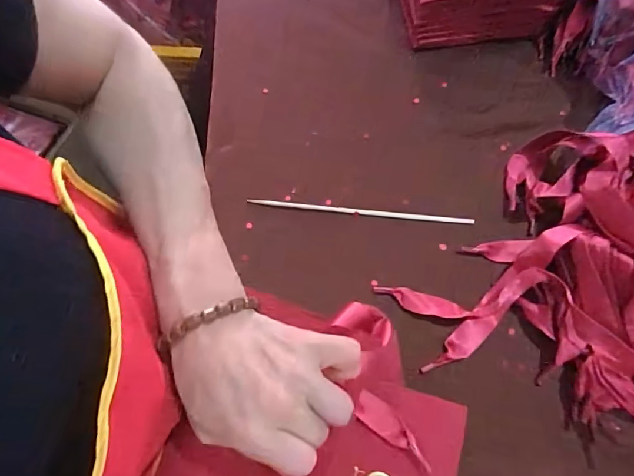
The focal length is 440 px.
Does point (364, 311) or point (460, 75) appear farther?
point (460, 75)

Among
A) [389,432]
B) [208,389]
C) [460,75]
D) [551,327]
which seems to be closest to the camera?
[208,389]

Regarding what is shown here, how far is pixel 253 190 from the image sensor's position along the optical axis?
393 millimetres

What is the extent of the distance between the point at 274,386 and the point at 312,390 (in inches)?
0.90

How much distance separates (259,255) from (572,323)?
24.9 cm

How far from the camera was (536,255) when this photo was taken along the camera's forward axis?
13.45 inches

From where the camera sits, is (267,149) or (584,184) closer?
(584,184)

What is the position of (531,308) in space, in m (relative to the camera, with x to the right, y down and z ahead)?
(0.165, 0.055, 0.338)

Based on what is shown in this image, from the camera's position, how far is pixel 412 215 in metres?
0.382

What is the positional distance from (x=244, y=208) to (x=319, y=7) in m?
0.248

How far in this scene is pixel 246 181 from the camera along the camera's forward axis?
1.304 feet

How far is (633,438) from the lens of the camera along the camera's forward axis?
0.313 metres

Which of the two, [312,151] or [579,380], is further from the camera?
[312,151]

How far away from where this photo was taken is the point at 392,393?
0.314 metres

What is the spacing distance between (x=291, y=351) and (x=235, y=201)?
0.580 ft

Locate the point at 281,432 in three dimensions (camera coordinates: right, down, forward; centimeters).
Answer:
(-1.9, 10.2, 23.6)

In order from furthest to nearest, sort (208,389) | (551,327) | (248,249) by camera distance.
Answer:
(248,249)
(551,327)
(208,389)

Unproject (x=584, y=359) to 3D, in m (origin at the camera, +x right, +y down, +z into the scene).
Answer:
(0.193, 0.088, 0.316)

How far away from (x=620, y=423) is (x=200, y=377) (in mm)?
299

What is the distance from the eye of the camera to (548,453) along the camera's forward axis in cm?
31.5

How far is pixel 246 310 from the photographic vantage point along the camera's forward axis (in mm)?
268

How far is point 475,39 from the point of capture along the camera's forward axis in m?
0.443

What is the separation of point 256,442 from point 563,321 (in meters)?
0.239
